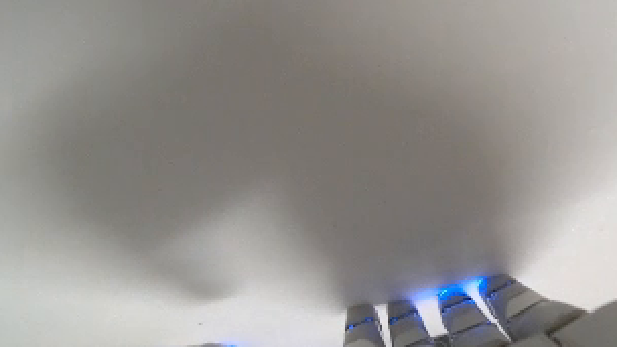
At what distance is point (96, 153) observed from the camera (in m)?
0.096

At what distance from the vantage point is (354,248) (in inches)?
5.38

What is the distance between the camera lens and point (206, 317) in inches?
7.33

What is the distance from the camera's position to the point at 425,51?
74mm

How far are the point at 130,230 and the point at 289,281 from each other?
5.3 cm

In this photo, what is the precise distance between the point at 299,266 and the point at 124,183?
0.060 meters

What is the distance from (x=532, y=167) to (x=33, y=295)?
150 mm

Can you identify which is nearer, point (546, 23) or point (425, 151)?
point (546, 23)

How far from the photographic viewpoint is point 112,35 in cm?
7.4

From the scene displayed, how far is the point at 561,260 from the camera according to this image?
15.7 centimetres

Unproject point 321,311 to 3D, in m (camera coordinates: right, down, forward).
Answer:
(0.006, 0.054, 0.189)

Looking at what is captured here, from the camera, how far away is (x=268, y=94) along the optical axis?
0.083 metres

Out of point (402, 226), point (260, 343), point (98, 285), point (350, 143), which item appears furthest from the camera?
point (260, 343)

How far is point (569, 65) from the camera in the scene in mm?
76

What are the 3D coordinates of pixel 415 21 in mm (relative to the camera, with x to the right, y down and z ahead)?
(16, -20, 70)

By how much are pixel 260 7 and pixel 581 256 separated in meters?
0.147

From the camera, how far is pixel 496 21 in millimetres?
69

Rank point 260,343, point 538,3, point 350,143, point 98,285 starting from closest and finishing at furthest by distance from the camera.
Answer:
point 538,3, point 350,143, point 98,285, point 260,343

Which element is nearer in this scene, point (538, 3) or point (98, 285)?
point (538, 3)

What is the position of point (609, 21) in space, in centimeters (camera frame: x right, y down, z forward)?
(4.8, -2.3, 6.9)

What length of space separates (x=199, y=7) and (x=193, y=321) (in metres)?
0.146

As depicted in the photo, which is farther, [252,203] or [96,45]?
[252,203]

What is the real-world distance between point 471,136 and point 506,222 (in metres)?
0.047
